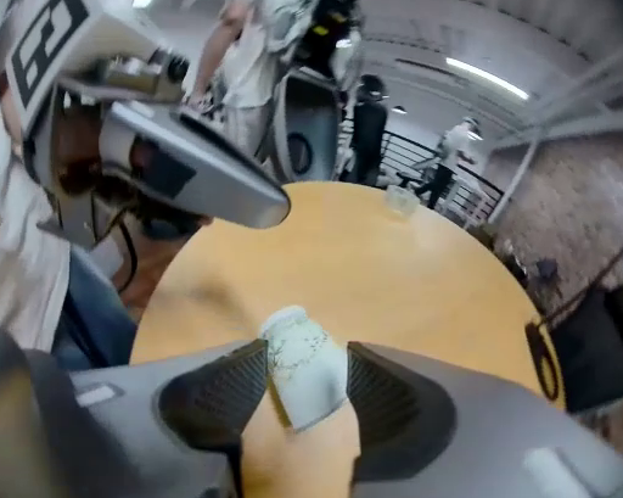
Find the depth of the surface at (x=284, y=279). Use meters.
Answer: 0.254 meters or so.
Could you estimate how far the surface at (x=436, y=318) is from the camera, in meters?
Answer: Around 0.264 meters.
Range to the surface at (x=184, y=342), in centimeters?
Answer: The camera is 15.7 centimeters from the surface at (x=184, y=342).
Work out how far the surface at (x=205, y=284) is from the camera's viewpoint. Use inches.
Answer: 8.5 inches.
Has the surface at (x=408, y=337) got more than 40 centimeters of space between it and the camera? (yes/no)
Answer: no
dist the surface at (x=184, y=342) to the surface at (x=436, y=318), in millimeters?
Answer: My estimate is 360 millimeters.
